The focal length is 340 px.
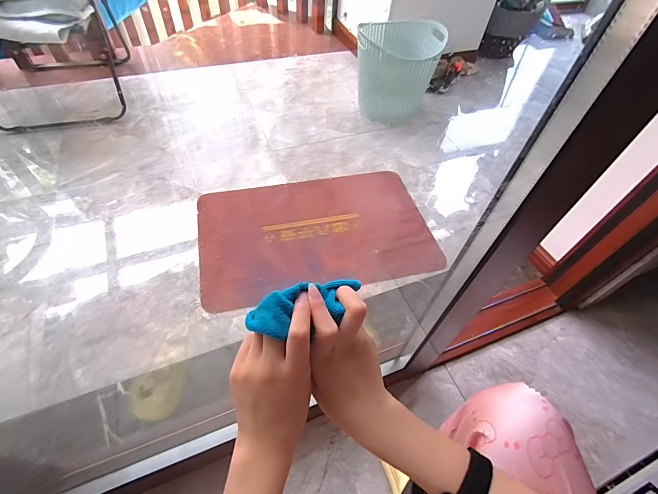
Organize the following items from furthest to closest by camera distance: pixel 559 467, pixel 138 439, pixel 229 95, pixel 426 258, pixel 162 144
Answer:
1. pixel 229 95
2. pixel 162 144
3. pixel 426 258
4. pixel 138 439
5. pixel 559 467

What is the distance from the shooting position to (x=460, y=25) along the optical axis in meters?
1.879

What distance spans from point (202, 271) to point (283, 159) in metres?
0.606

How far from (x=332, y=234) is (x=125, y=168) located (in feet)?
2.808

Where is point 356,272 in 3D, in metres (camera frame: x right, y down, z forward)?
(0.087, 0.083, 1.102)

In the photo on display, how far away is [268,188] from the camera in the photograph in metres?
1.269

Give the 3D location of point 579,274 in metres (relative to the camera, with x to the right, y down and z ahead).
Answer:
(0.735, 0.080, 1.011)

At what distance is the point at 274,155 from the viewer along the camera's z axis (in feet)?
4.756

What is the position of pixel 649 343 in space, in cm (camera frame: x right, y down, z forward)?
(93.0, 27.8, 100.0)

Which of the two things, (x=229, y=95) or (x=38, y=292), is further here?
(x=229, y=95)

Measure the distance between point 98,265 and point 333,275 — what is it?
2.390 feet

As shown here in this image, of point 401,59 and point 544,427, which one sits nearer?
point 544,427

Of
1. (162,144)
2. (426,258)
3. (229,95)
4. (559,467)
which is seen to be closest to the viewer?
(559,467)

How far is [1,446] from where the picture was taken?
0.758m

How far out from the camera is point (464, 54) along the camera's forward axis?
1.991 metres

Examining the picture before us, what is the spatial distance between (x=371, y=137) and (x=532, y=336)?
1039mm

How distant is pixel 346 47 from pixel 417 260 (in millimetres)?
1667

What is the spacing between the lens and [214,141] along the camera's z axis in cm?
145.2

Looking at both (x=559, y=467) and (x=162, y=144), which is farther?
(x=162, y=144)

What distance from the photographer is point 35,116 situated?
1658mm

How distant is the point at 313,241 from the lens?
1.183 metres

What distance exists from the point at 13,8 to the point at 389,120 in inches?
57.04

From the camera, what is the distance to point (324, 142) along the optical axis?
1.476 metres
